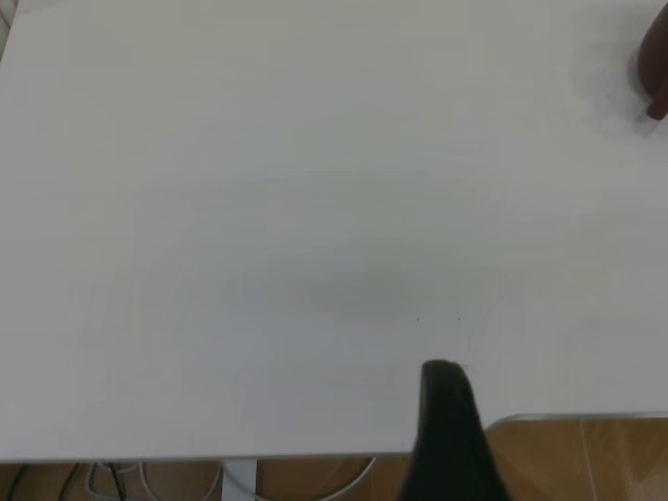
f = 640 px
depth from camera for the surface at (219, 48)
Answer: 23.7 in
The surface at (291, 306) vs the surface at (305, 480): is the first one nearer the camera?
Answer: yes
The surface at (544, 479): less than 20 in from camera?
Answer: no
